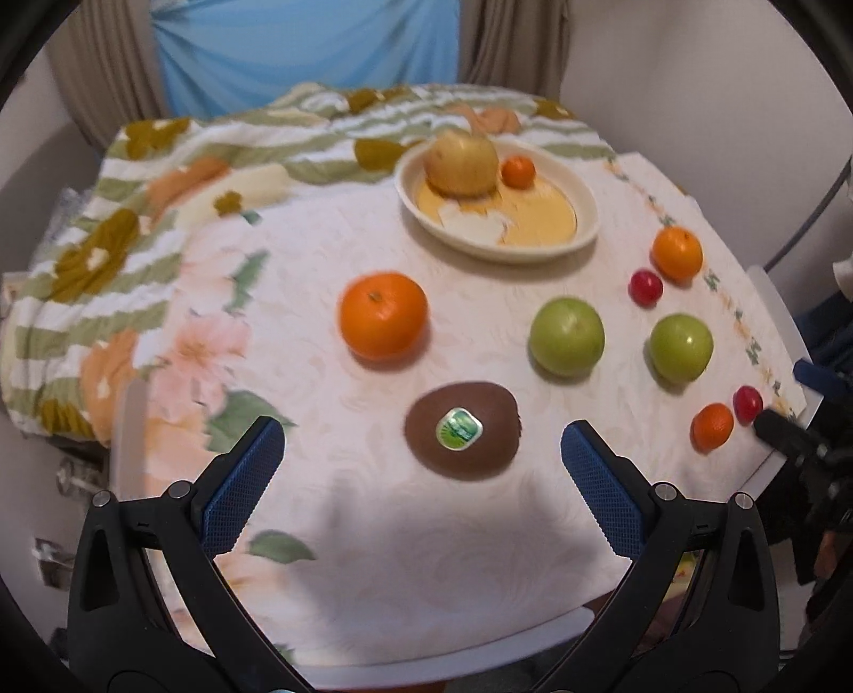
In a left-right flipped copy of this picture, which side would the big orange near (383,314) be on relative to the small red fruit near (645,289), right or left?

right

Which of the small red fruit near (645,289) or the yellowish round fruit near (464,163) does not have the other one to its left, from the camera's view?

the yellowish round fruit

